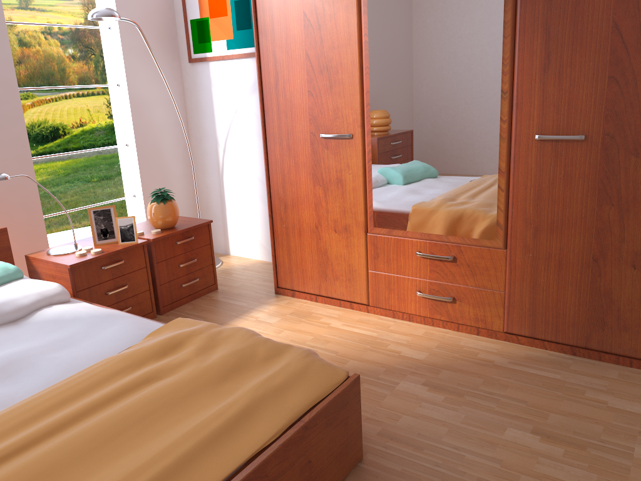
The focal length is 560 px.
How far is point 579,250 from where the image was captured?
2.20m

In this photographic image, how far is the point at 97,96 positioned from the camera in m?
5.09

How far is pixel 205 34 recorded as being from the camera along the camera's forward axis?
359 centimetres

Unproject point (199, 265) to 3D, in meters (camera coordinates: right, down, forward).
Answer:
(-0.69, 0.15, 3.19)

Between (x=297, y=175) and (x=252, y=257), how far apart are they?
114 centimetres

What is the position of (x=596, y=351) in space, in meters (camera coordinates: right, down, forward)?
(1.13, 0.45, 2.28)

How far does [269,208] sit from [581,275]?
1.60 meters

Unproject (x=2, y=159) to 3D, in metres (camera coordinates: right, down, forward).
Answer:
(-1.65, -0.42, 2.89)

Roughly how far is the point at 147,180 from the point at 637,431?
3.03 meters

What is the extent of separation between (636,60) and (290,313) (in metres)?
1.89

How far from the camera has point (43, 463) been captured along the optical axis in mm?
1287

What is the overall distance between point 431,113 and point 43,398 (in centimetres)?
181

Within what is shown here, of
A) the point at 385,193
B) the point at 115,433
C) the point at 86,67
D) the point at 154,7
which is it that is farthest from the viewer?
the point at 86,67

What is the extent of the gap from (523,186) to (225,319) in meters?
1.59

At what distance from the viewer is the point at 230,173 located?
379cm

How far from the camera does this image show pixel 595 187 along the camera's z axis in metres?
2.11

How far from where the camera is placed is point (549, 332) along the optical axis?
92.8 inches

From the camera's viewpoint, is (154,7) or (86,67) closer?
(154,7)

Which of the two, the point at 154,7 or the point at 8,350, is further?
the point at 154,7

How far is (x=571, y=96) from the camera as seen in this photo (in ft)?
6.83

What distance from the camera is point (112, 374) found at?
167 centimetres

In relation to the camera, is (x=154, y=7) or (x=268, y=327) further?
(x=154, y=7)

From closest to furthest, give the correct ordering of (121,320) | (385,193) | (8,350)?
(8,350), (121,320), (385,193)
